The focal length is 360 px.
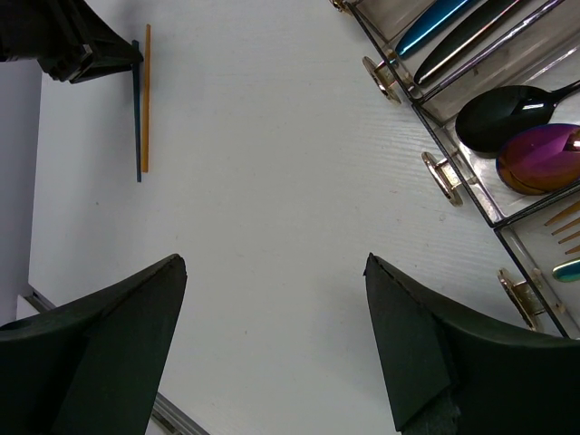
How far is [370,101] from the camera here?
280mm

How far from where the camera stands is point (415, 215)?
26.0 cm

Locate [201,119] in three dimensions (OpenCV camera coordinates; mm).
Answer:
(-99, -116, 395)

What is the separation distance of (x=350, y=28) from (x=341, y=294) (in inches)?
8.62

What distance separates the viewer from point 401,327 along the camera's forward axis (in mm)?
102

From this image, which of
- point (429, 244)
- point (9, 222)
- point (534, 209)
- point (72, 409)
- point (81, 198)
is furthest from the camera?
point (9, 222)

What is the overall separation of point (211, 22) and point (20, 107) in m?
0.52

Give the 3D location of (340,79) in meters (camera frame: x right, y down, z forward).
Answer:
(0.042, -0.120, 0.295)

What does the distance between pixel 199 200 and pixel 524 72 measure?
0.31m

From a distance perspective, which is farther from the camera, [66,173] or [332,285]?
[66,173]

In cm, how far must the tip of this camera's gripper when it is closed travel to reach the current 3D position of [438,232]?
15.1

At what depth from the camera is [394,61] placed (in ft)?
0.87

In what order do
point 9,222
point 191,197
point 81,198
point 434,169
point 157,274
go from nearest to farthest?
1. point 157,274
2. point 434,169
3. point 191,197
4. point 81,198
5. point 9,222

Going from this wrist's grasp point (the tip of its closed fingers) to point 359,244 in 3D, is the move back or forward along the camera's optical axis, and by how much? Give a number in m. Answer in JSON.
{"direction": "forward", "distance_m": 0.137}

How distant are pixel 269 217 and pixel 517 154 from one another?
0.21 metres

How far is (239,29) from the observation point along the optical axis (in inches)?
14.18

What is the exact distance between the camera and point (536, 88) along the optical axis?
20.8cm

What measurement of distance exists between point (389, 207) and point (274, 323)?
15.6cm

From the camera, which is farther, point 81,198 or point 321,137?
point 81,198

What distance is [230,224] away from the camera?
0.37 meters

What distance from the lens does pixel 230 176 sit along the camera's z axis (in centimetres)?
36.9

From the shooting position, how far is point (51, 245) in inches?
25.18

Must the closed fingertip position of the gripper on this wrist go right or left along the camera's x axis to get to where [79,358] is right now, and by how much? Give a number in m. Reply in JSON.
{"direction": "left", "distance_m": 0.038}

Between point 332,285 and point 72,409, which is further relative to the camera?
point 332,285

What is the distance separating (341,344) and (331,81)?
0.729ft

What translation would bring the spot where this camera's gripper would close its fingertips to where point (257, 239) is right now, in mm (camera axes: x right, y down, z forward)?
(-25, 0, 199)

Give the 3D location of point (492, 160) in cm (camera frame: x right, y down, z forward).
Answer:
(13.0, -4.0, 22.7)
